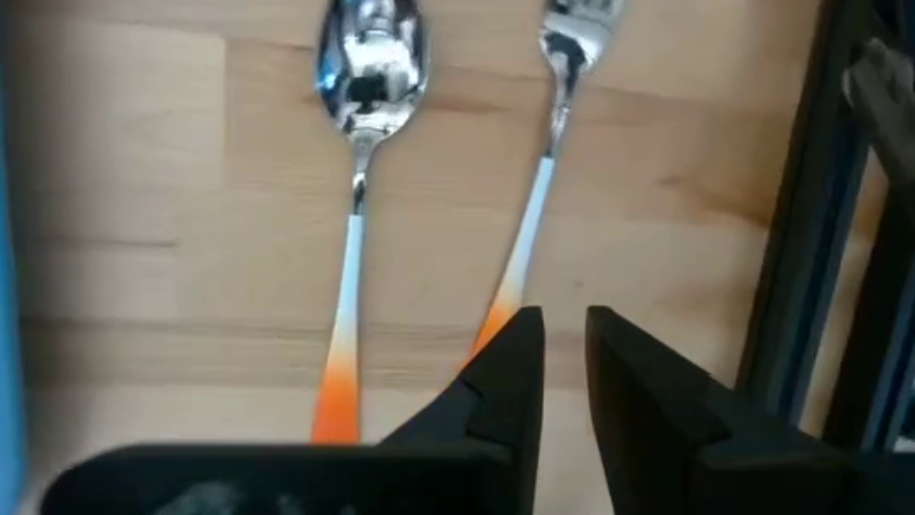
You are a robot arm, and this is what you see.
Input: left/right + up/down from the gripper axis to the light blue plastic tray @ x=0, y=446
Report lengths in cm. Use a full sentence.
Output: To center the light blue plastic tray @ x=0, y=446 on the tool axis, the gripper moves 15.4 centimetres left and 5.3 centimetres down.
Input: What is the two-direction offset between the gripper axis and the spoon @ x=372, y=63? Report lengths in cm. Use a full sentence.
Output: To center the spoon @ x=372, y=63 on the tool axis, the gripper moves 5.3 centimetres left and 4.6 centimetres up.
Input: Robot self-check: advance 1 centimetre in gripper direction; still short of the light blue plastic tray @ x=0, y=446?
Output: yes
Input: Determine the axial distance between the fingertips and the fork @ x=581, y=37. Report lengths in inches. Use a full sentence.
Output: The along-axis distance from the fingertips to the fork @ x=581, y=37 works out to 4.1 inches.
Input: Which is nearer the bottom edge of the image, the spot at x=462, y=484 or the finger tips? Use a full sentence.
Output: The spot at x=462, y=484 is nearer the bottom of the image than the finger tips.
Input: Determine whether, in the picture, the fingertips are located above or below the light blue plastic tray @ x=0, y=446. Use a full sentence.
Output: The fingertips appear above the light blue plastic tray @ x=0, y=446 in the picture.
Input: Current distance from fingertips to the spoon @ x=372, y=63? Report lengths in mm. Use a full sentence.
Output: Measured from the fingertips, the spoon @ x=372, y=63 is 99 millimetres away.
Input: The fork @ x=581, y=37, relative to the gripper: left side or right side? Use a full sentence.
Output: To reach the fork @ x=581, y=37, the hand has to go right.
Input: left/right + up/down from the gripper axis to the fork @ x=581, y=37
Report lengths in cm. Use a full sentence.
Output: The alignment correction needed for the fork @ x=581, y=37 in the gripper's frame is 1.2 centimetres right and 5.3 centimetres up.
